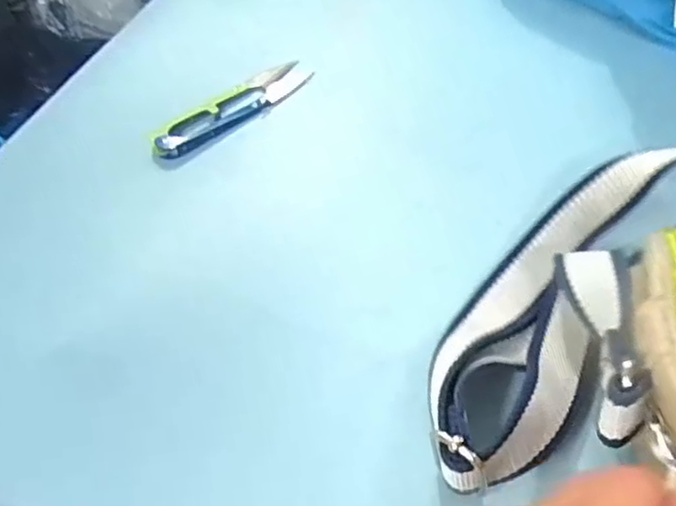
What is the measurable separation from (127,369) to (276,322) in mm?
78

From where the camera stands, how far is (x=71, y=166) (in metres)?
0.437

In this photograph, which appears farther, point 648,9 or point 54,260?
point 648,9

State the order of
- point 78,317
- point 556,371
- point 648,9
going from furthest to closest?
point 648,9
point 78,317
point 556,371

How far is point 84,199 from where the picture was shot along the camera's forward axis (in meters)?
0.426

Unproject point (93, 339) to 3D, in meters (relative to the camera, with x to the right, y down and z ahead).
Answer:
(-0.125, 0.045, 0.344)

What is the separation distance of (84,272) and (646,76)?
389mm

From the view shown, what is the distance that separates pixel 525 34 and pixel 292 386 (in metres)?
0.320

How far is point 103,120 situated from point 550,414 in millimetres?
343

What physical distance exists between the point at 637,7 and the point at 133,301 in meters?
0.390

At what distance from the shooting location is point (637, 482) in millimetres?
209

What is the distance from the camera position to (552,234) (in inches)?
14.13

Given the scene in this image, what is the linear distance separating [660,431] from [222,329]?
0.216 metres

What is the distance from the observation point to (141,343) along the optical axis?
346 millimetres

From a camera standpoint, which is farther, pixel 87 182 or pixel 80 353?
pixel 87 182

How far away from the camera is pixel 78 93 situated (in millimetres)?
460

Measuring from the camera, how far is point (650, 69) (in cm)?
45.3

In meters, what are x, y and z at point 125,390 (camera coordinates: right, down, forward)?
(-0.102, 0.067, 0.323)

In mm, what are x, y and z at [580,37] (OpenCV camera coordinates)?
(177, -158, 473)

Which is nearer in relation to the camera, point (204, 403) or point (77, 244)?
point (204, 403)

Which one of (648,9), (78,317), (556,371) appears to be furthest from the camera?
(648,9)

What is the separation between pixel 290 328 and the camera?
0.353m

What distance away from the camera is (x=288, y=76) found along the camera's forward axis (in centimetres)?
45.6
